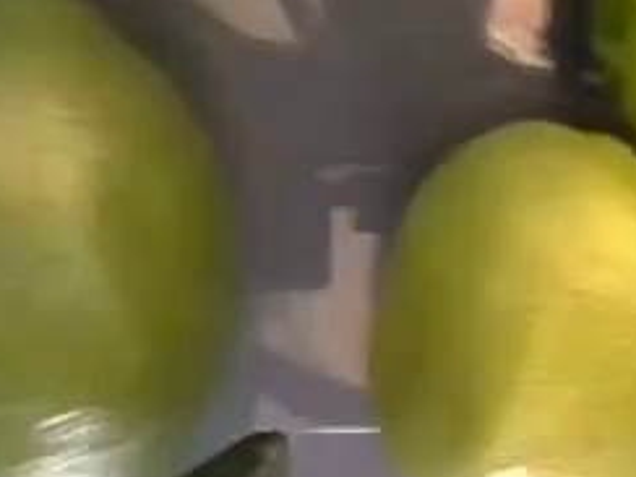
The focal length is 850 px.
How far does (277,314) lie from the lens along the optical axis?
0.515 ft

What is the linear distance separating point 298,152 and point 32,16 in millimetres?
48

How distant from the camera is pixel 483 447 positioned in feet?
0.356

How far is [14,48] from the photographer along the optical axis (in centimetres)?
11.2

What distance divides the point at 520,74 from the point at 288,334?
2.43 inches

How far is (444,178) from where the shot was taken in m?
0.120

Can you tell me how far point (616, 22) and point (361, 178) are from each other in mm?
50

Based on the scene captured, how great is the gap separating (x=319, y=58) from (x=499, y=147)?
39 mm

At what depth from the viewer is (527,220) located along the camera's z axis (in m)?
0.109

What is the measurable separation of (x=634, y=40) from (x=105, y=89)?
0.069 meters

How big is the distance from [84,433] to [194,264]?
0.027 metres

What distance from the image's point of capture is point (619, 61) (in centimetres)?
11.7

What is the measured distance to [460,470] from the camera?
0.111m

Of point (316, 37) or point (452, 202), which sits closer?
point (452, 202)

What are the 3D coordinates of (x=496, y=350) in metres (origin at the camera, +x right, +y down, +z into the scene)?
(0.023, 0.015, 0.108)

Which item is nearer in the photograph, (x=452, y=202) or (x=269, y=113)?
(x=452, y=202)

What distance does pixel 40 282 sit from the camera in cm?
11.1

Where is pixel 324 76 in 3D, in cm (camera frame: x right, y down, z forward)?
(0.2, -2.6, 14.3)

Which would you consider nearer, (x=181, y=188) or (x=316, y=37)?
(x=181, y=188)

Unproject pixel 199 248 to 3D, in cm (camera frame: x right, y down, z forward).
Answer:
(-1.6, 0.2, 12.2)

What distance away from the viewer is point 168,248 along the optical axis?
0.385 feet
